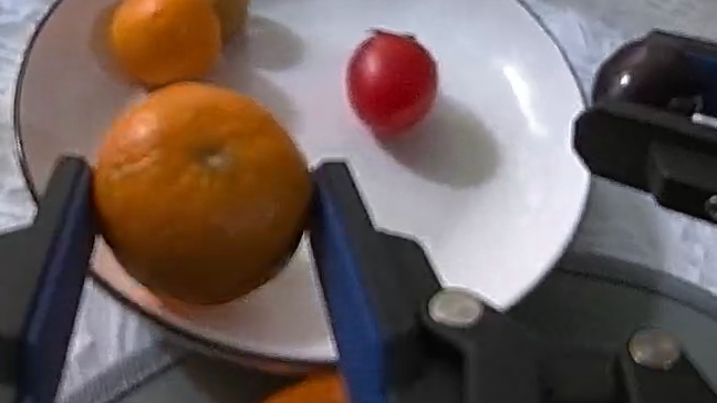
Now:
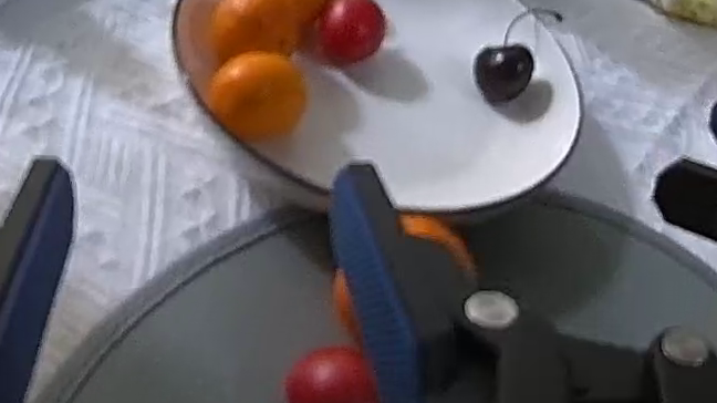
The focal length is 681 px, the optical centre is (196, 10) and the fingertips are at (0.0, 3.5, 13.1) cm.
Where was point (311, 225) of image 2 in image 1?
[204, 362]
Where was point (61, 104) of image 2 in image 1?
out of view
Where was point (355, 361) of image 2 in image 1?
out of view
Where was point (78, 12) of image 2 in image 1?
out of view
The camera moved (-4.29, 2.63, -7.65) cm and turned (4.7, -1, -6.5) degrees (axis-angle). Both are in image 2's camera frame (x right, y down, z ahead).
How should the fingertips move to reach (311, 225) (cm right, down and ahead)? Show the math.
Same point in image 1: (204, 362)
Lens distortion: large, but it mostly cancels out here
Corrected for the turn = (204, 362) rotated by (-4.7, 1, 6.5) degrees = (171, 435)
Parallax in y = 435 − 225 = 210 px
Pixels from centre = 435 − 10 = 425 px
Depth = (focal length × move down − pixels from centre × move ahead) ÷ parallax = (681 × 2.63 − 425 × (-7.65)) ÷ 210 = (1791.03 − (-3251.25)) ÷ 210 = 5042.28 ÷ 210 = 24.0 cm
Right of the camera ≈ 4.2 cm
Down from the camera ≈ 7.9 cm
From the fingertips = (right, down, depth) − fingertips = (4.2, 7.9, 24.0) − (0.0, 3.5, 13.1) = (4.2, 4.4, 10.9) cm
Is that point where the fingertips would close? no
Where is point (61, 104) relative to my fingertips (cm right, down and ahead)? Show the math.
Same point in image 1: out of view, so can't triangulate
Estimated depth ≈ 27.0 cm
Right of the camera ≈ -5.5 cm
Down from the camera ≈ 3.8 cm
From the fingertips = (right, down, depth) − fingertips = (-5.5, 3.8, 27.0) − (0.0, 3.5, 13.1) = (-5.5, 0.3, 13.9) cm
Is that point where the fingertips would close? no
